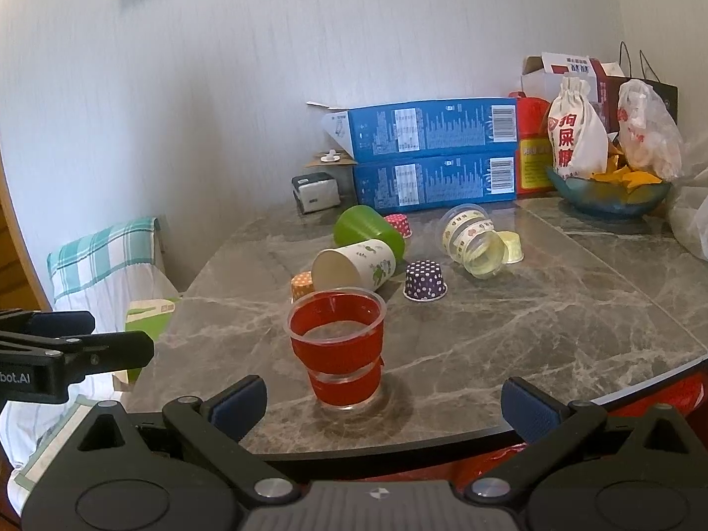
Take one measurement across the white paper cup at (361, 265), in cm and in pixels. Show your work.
Actual size: about 9.4 cm
Edges: (312, 265), (395, 265)
Size in pixels = 395 - 312 = 83 px
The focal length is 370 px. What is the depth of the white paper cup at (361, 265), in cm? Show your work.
Distance = focal length * actual size / size in pixels = 370 * 9.4 / 83 = 41.9 cm
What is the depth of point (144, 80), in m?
0.687
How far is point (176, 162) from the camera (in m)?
0.805
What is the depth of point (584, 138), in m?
0.506
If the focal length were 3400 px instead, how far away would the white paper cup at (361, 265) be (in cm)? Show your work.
Distance = focal length * actual size / size in pixels = 3400 * 9.4 / 83 = 385.1 cm
